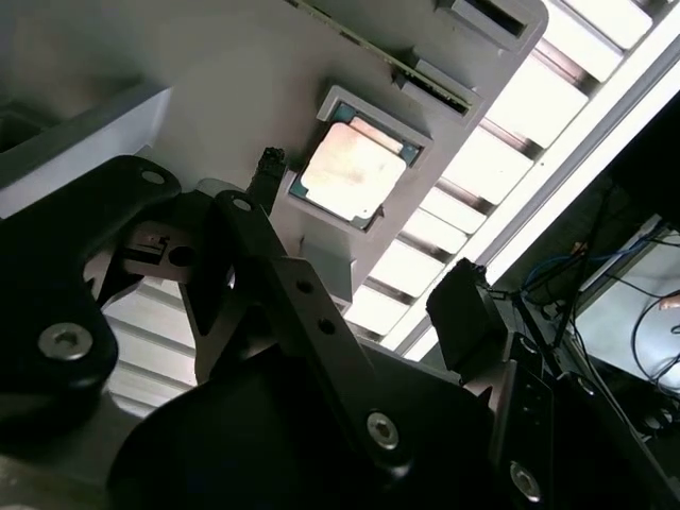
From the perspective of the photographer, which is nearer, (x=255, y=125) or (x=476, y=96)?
(x=476, y=96)

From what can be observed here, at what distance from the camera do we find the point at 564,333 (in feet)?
3.337

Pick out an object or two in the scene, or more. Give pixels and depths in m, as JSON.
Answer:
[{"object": "cpu", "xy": [351, 169], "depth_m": 0.210}]

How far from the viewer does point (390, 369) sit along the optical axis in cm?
8.6

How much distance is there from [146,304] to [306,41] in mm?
198

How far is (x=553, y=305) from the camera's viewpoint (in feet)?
4.200

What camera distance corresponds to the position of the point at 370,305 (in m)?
0.287

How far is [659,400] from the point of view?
1.527 meters

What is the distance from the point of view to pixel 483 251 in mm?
264

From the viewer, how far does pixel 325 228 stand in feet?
0.808

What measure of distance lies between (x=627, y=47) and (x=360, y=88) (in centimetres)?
12.9

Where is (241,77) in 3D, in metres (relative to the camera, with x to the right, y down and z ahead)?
(-0.046, -0.084, 0.201)

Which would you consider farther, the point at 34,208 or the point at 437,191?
the point at 437,191

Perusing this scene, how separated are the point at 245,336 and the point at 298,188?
0.134 metres

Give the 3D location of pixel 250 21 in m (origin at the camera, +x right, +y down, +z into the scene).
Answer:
(-0.039, -0.104, 0.188)

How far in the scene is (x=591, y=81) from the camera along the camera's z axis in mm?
209

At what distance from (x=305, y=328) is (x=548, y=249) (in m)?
1.333

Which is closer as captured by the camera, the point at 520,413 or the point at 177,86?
the point at 520,413
